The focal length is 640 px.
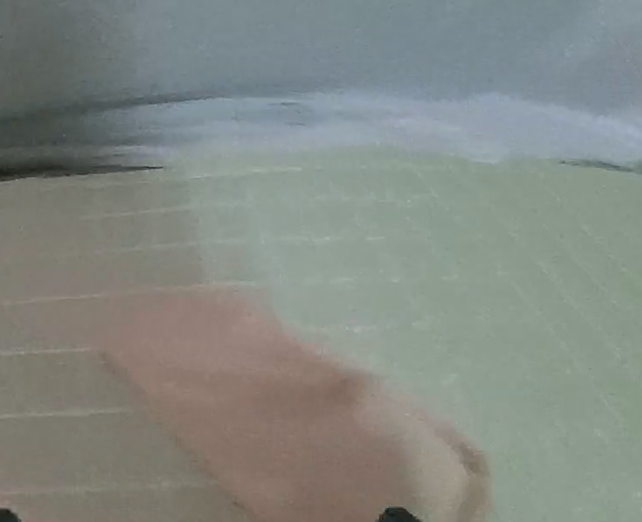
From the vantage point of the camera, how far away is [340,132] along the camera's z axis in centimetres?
54.4

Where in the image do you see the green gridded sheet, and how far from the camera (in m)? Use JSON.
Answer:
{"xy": [580, 363], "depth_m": 0.358}

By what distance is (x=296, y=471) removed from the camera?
0.277 m

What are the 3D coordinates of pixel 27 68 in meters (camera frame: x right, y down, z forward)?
(-0.205, -0.147, 0.421)

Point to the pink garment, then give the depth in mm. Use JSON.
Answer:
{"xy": [277, 414], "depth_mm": 303}

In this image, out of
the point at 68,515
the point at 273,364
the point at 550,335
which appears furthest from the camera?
the point at 550,335

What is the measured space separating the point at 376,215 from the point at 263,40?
0.513 feet

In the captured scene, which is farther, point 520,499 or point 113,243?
point 113,243

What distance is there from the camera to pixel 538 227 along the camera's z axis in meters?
0.478

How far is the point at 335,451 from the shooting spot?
28.8 cm

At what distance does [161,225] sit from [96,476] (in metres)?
0.202

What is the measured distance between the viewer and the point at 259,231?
1.403 ft

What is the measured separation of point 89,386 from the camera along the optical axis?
30.2 centimetres

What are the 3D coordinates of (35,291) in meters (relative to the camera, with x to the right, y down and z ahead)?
(-0.168, 0.015, 0.356)

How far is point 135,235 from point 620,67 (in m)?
0.487

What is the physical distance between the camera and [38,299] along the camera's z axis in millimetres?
351

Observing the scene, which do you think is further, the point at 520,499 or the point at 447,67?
the point at 447,67

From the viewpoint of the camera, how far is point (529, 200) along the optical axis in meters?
0.511

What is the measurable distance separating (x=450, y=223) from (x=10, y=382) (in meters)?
0.314
